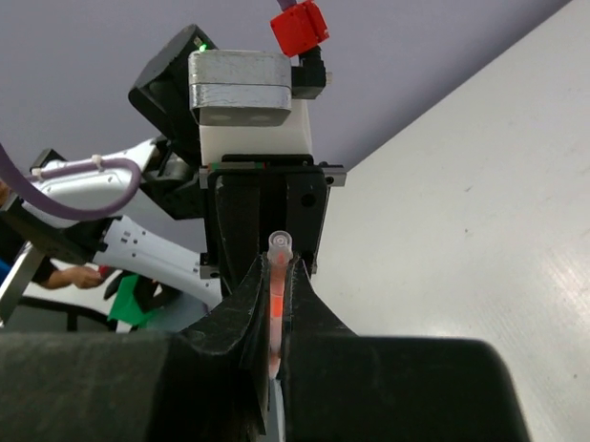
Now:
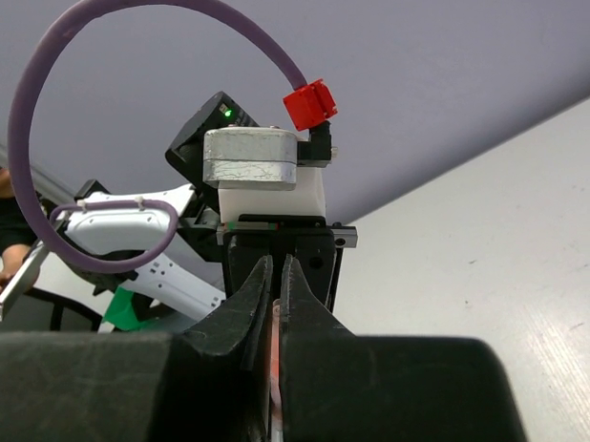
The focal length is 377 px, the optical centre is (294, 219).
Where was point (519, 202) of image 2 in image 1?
[512, 119]
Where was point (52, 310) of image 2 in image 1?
[66, 320]
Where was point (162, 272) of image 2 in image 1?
[135, 241]
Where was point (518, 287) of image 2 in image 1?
[520, 205]
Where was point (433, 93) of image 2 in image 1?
[404, 19]
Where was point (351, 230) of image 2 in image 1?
moved
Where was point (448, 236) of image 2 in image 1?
[440, 168]
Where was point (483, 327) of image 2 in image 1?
[485, 256]
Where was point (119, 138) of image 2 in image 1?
[83, 119]
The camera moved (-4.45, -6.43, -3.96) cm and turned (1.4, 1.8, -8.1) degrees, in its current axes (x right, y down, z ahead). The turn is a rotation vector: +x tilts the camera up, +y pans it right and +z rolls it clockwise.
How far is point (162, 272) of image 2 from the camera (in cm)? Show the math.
Match in image 1: (135, 241)
Lens distortion: small
With the camera's turn undone = (135, 241) rotated by (-1.4, -1.8, 8.1) degrees = (119, 227)
Disparity in y = 227 − 272 = -45 px
Pixels from centre = 227 − 219 = 8 px
Depth = (focal length × move down − pixels from centre × move ahead) ÷ disparity = (377 × (-6.43) − 8 × (-3.96)) ÷ (-45) = (-2424.11 − (-31.68)) ÷ (-45) = -2392.43 ÷ (-45) = 53.2 cm
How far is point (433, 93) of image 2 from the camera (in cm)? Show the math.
Match in image 1: (404, 19)
Lens distortion: small
With the camera's turn undone = (404, 19) rotated by (-1.4, -1.8, 8.1) degrees = (416, 49)
Disparity in y = 49 − 93 = -44 px
Pixels from centre = 49 − 219 = -170 px
Depth = (focal length × move down − pixels from centre × move ahead) ÷ disparity = (377 × (-6.43) − (-170) × (-3.96)) ÷ (-44) = (-2424.11 − 673.2) ÷ (-44) = -3097.31 ÷ (-44) = 70.4 cm
